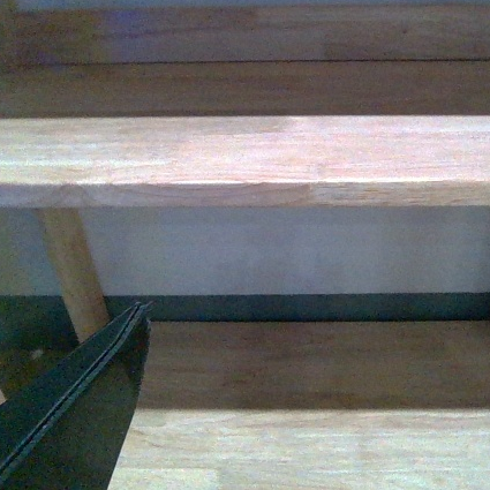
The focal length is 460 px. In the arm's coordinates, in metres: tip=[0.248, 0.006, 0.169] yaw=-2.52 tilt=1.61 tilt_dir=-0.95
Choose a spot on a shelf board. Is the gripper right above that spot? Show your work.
Shelf board: at (296, 161)
Going straight down, the gripper lands at: (330, 474)
Error right in the image ~ -0.009 m
Error up in the image ~ 0.193 m
Image right, in the arm's axes = (cos(yaw), sin(yaw)) = (cos(-2.52), sin(-2.52)) = (-0.813, -0.582)
Image up, in the arm's axes = (-sin(yaw), cos(yaw)) = (0.582, -0.813)
Move = error right * image right + error up * image up = -0.009 * (-0.813, -0.582) + 0.193 * (0.582, -0.813) = (0.120, -0.152) m
Target = tip + move = (0.248, 0.006) + (0.120, -0.152) = (0.368, -0.146) m
Distance to move = sqrt(0.120**2 + (-0.152)**2) = 0.194 m
Lined up (within 0.02 m)? 0.194 >= 0.02, so no
